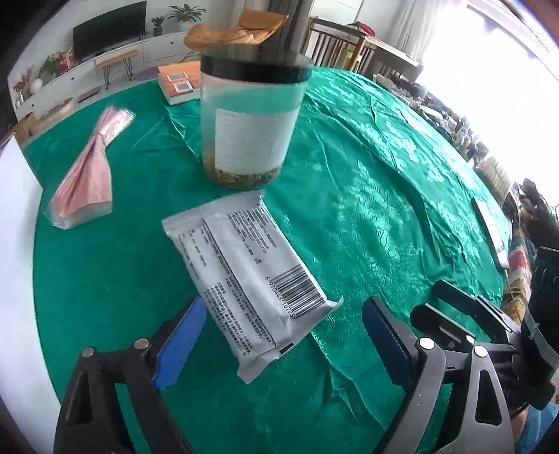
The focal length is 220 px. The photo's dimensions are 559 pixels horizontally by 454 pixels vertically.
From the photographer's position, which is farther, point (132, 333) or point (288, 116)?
point (288, 116)

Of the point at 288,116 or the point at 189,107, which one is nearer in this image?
the point at 288,116

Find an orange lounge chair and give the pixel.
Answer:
[261, 21]

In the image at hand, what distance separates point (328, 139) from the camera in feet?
0.98

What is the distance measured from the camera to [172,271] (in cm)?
16.2

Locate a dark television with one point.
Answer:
(109,27)

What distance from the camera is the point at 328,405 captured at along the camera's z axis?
0.439 feet

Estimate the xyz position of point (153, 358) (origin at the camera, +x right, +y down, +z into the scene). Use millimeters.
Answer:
(-48, 44, 60)

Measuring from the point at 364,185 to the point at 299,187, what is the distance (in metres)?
0.09

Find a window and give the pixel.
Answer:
[489, 45]

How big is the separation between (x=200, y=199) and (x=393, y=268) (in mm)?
216

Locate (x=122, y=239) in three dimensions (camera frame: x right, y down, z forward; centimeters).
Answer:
(-15.0, -0.1, 16.2)

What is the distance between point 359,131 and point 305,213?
23.6cm

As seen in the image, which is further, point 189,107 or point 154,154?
point 189,107

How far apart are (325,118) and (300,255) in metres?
0.27

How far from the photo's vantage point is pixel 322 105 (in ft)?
1.18

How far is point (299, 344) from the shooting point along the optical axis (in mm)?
157

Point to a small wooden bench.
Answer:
[116,59]

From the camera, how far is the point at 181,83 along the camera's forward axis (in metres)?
0.28

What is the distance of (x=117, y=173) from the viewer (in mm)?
191

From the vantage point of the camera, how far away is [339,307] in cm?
17.8

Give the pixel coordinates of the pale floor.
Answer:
(115, 89)

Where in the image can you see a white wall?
[217,11]
